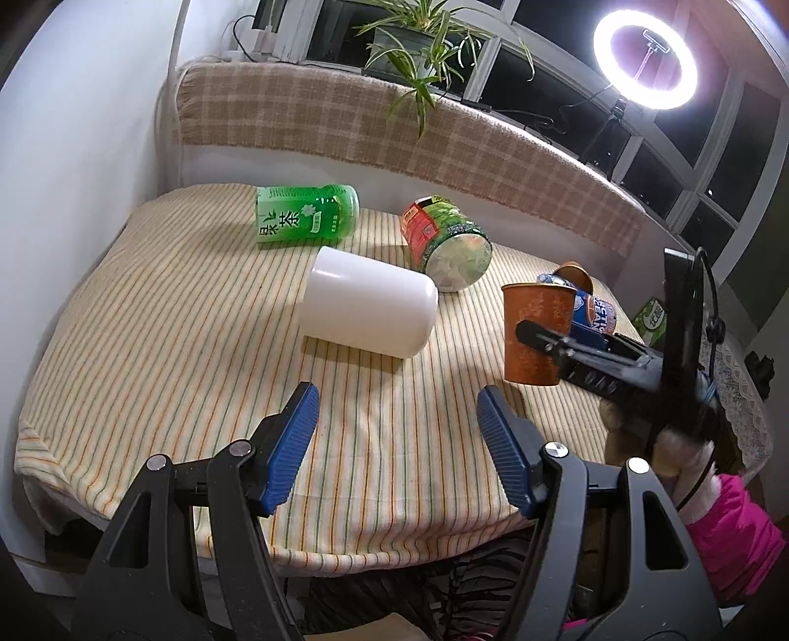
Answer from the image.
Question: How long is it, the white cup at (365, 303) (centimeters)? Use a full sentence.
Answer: Lengthwise, the white cup at (365, 303) comes in at around 9.5 cm.

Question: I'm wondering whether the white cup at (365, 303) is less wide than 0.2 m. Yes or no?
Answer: Yes.

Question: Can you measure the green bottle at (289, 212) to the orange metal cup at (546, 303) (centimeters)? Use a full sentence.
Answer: distance from the green bottle at (289, 212) to the orange metal cup at (546, 303) is roughly 26.2 cm

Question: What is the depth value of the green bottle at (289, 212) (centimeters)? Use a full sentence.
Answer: The distance from the camera to the green bottle at (289, 212) is 29.4 cm.

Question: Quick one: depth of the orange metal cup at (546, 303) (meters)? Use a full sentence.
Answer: The range from the camera to the orange metal cup at (546, 303) is 0.220 m.

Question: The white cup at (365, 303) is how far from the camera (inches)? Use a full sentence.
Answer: The white cup at (365, 303) sits 8.3 in from the camera.

